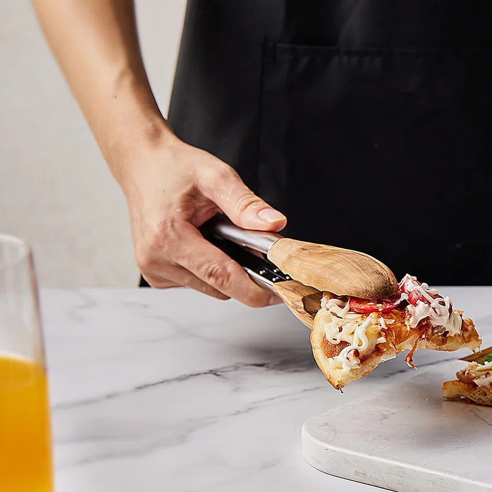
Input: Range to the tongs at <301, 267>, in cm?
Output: 91.5 centimetres
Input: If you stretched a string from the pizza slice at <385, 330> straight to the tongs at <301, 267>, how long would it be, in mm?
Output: 80 millimetres
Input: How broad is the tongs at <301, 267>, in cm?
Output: 5.0 centimetres
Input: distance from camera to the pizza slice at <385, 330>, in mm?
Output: 878 millimetres
